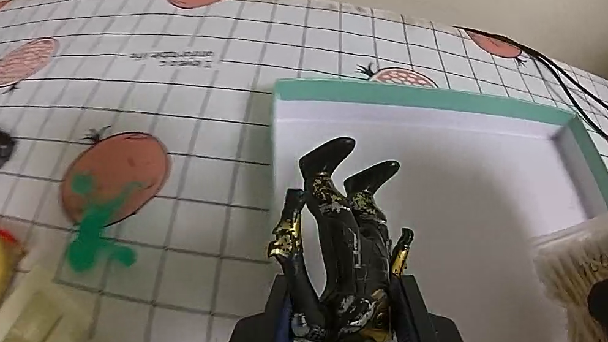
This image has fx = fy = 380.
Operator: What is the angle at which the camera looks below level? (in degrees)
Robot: 54
